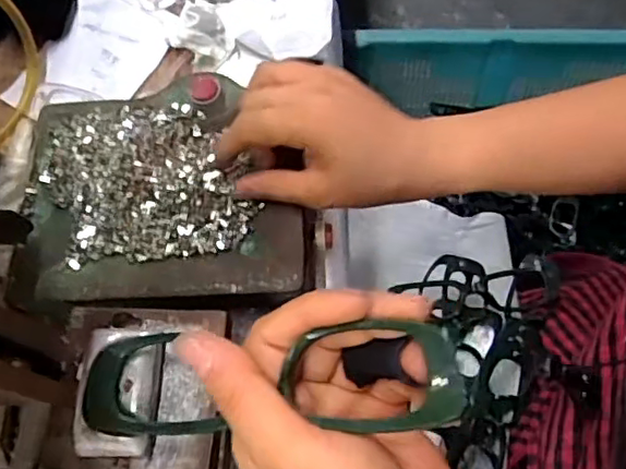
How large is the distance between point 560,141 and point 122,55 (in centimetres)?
42.9

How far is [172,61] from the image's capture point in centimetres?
61.6

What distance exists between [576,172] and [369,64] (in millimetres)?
1068

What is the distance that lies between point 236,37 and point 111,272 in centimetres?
27.4

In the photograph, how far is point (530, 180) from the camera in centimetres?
42.6

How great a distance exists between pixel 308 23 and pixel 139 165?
22.9 cm

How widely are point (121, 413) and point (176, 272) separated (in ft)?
0.58

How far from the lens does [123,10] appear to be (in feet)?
2.16

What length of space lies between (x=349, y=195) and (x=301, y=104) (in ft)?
0.21

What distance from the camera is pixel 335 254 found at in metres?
0.51

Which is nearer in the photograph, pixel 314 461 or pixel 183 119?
pixel 314 461

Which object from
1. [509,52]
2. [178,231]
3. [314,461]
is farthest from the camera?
[509,52]

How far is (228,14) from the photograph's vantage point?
0.63 meters

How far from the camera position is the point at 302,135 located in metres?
0.39

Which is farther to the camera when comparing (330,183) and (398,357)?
(330,183)

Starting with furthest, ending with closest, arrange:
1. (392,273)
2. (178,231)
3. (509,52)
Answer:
(509,52) → (392,273) → (178,231)

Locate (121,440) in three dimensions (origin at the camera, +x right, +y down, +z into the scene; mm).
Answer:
(-78, 83, 262)

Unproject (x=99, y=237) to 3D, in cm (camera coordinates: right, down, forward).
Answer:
(-15.1, 0.2, 46.0)

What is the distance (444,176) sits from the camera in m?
0.42

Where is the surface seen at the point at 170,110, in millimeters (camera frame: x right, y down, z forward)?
(-106, -92, 480)

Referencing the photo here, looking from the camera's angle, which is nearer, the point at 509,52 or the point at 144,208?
the point at 144,208

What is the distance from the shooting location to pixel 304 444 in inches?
8.74

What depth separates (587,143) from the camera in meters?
0.41
